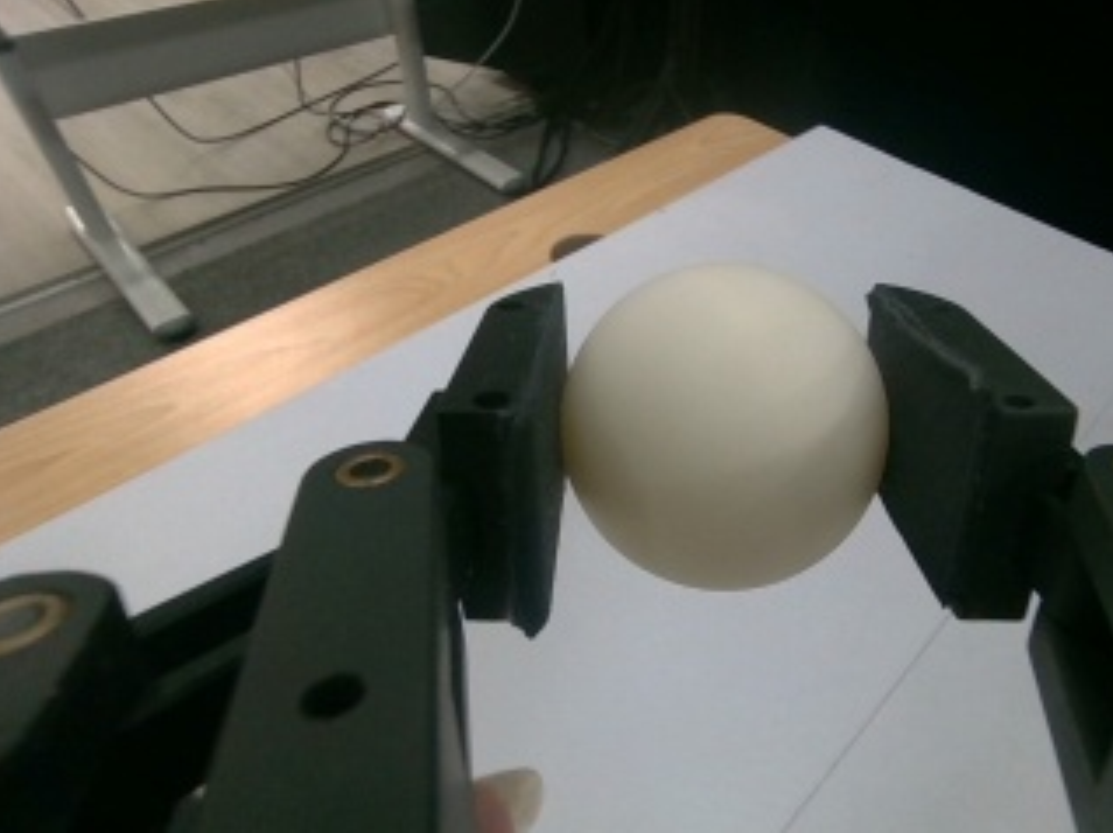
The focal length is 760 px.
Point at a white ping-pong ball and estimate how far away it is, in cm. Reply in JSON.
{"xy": [722, 414], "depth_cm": 9.6}
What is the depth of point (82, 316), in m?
1.373
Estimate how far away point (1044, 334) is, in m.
0.460
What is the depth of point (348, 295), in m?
0.473
